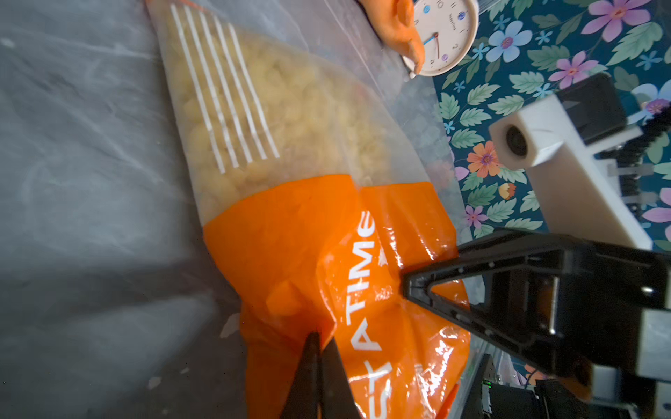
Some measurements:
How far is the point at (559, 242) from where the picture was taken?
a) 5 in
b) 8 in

a)

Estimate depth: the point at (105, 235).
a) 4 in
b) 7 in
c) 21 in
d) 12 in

a)

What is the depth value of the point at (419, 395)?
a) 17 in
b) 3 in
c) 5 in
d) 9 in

c)

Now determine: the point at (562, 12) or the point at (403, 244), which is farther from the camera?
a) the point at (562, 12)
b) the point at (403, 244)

a)

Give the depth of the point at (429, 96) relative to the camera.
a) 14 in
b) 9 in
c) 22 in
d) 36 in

c)

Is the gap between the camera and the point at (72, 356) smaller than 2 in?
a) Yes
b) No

b)

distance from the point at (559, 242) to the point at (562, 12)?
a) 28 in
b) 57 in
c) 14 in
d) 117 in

a)

